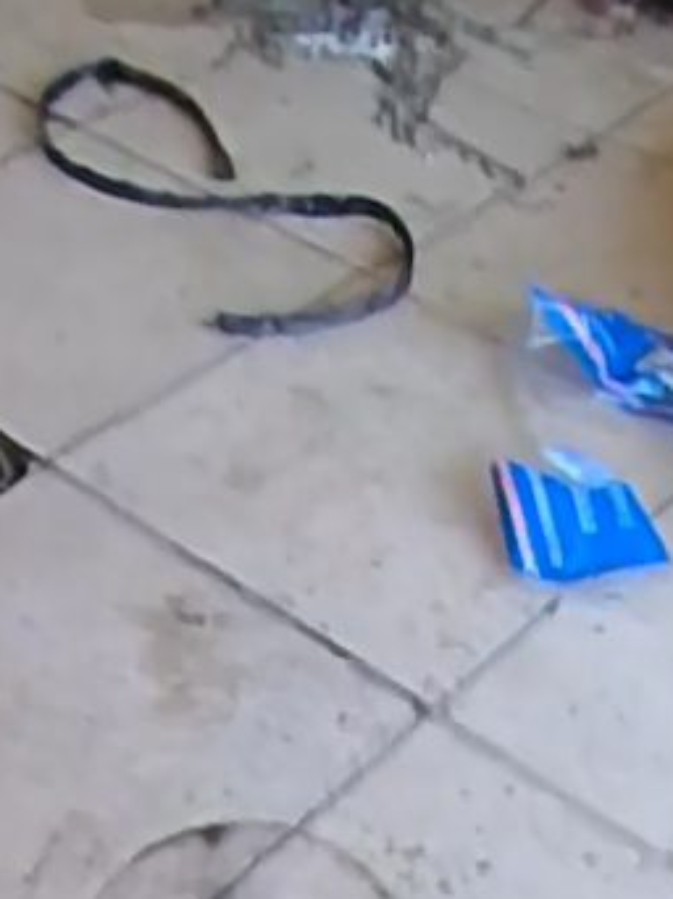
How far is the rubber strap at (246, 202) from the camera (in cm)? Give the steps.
Endpoints: (36, 100), (395, 304)
Physical size: about 30.8 cm
Size in the image = sqrt((395 - 36)^2 + (304 - 100)^2) = 413 px
Focal length: about 1670 px
Distance = focal length * physical size / size in the image = 1670 * 30.8 / 413 = 124.5 cm
